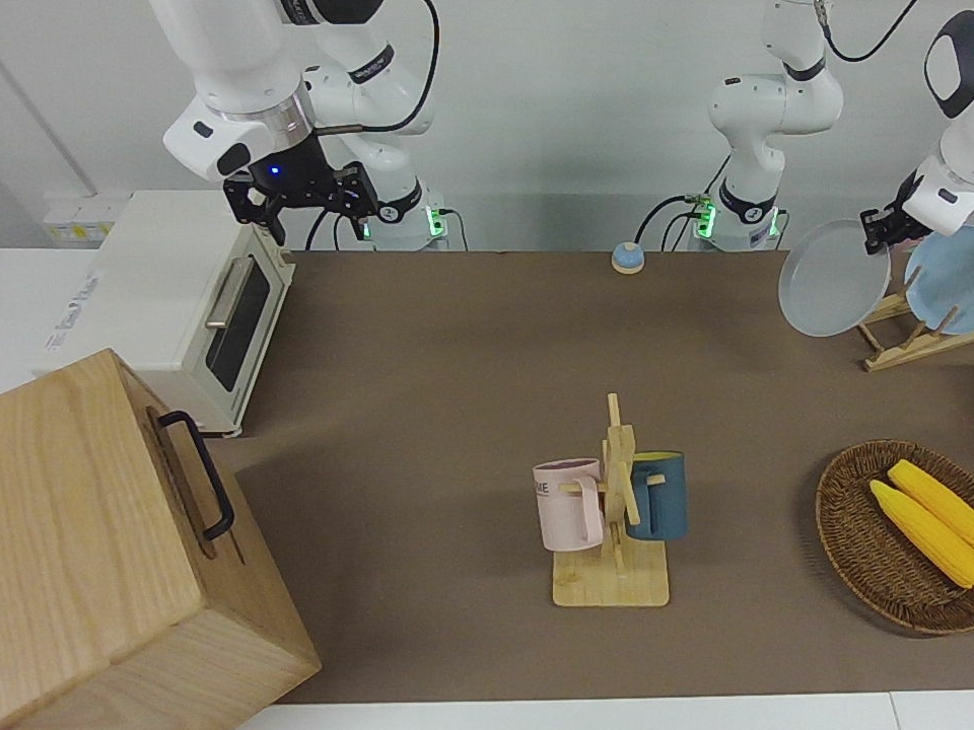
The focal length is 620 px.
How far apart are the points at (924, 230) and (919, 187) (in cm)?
17.4
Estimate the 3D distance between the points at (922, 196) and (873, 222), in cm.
11.6
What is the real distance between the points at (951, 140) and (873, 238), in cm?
18.6
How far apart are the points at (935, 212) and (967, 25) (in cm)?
19.0
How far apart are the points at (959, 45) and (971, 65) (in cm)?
2.7
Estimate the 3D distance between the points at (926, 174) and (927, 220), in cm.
5.3
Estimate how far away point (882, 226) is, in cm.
86.5
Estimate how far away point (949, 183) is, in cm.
70.8
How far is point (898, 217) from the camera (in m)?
0.812
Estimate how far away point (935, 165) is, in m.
0.712
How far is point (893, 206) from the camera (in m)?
0.808
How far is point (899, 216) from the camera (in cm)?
80.8
